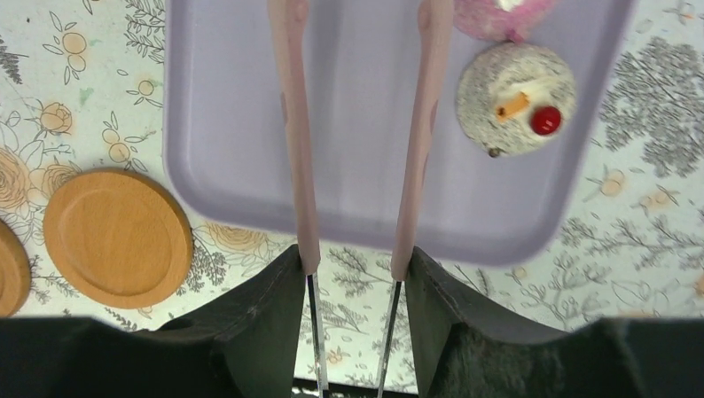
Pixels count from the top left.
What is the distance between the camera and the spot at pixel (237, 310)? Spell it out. eight centimetres
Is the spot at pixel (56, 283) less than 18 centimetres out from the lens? no
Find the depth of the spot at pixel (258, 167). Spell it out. twenty-two centimetres
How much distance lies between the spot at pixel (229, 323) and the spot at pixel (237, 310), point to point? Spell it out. one centimetre
